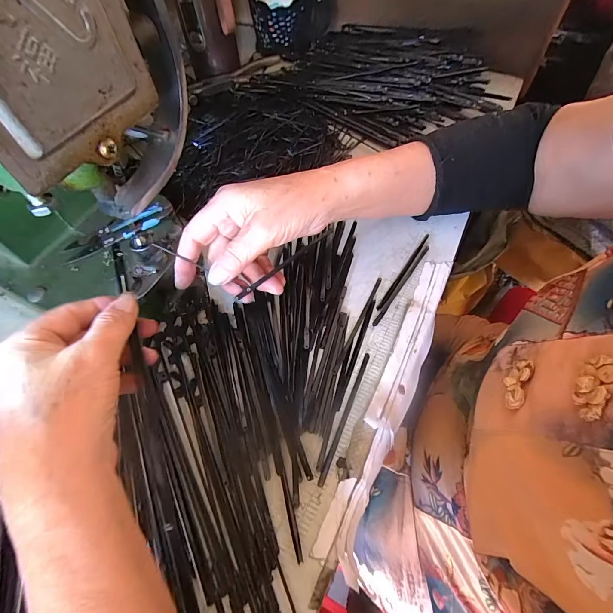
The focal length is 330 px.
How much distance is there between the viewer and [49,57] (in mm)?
134

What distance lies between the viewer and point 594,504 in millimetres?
152

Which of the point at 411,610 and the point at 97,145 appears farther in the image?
the point at 411,610

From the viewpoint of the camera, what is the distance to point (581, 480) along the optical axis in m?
0.162

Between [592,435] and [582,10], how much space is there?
709mm

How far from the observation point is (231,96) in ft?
1.347

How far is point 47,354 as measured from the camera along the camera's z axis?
171 millimetres

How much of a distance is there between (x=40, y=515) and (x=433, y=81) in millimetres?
529

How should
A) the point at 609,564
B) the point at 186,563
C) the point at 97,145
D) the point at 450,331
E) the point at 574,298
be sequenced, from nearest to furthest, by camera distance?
the point at 609,564, the point at 97,145, the point at 186,563, the point at 574,298, the point at 450,331

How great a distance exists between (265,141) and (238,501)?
349 millimetres

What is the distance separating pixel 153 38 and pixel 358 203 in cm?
17.0

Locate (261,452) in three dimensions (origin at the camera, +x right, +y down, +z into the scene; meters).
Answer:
(-0.031, 0.101, 0.227)

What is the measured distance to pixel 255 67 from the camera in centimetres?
48.0

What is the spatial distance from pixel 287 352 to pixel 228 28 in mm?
430

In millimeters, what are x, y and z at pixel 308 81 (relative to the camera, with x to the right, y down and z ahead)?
(3, -296, 434)

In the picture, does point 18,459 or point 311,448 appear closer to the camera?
point 18,459

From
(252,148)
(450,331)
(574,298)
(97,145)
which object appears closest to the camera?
(97,145)

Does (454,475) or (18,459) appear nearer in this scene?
(18,459)

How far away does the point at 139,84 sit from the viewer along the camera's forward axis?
0.575 feet

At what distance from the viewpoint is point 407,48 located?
44.8 centimetres

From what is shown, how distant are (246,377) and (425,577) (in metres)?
0.252

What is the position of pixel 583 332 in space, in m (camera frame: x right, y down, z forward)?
(0.166, 0.016, 0.198)

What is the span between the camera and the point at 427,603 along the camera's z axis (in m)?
0.299
